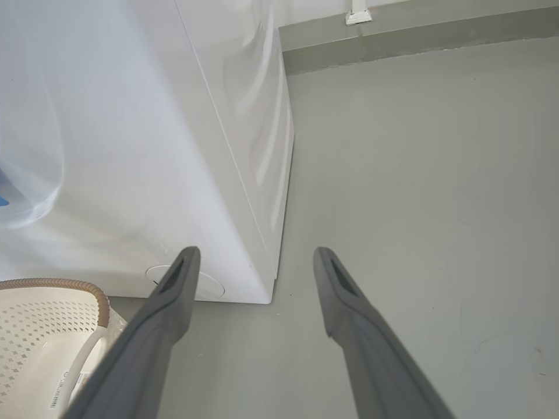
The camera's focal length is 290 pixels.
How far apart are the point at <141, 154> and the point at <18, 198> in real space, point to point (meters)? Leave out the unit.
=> 0.204
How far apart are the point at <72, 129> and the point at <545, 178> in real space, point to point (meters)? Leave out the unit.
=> 0.601
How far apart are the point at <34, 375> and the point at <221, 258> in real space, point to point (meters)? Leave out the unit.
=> 0.398
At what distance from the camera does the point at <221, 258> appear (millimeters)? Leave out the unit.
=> 293
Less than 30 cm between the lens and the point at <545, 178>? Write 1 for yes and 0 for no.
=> 0
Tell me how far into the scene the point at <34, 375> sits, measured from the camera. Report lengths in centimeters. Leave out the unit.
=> 39.6
